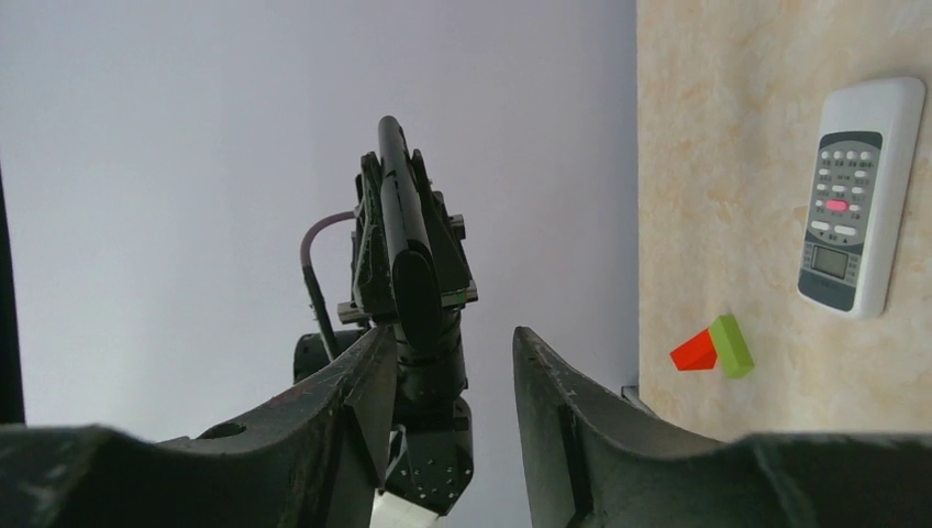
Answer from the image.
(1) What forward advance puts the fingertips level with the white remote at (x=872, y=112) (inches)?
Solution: Roughly 5.8 inches.
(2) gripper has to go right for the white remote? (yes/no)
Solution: yes
